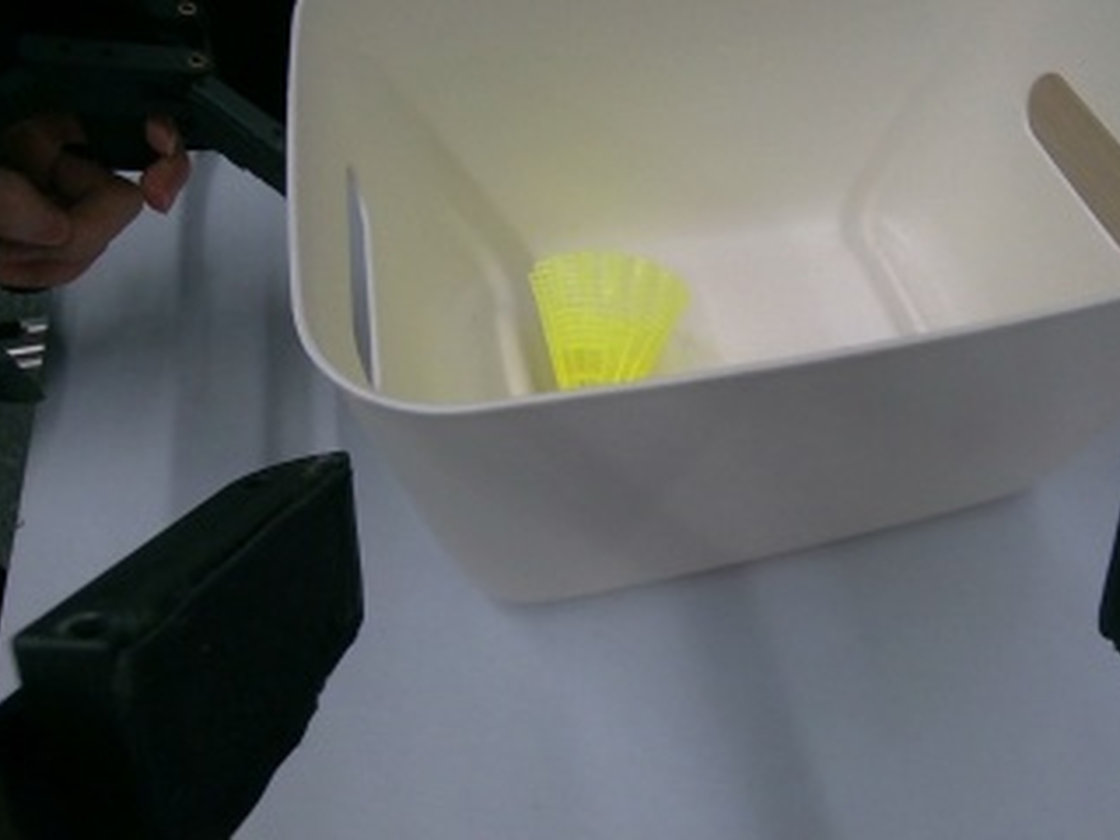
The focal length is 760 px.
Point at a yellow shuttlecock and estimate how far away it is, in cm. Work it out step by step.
Location: (610, 299)
Edges: (544, 320), (673, 320)
Size in the image = 673 - 544 = 129 px
Actual size: about 5.2 cm
Depth = focal length * actual size / size in the image = 760 * 5.2 / 129 = 30.6 cm
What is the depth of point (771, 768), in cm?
25.4
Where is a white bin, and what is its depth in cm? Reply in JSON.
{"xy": [967, 194], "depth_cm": 33.1}
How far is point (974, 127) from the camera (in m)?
0.319
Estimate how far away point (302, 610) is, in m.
0.074
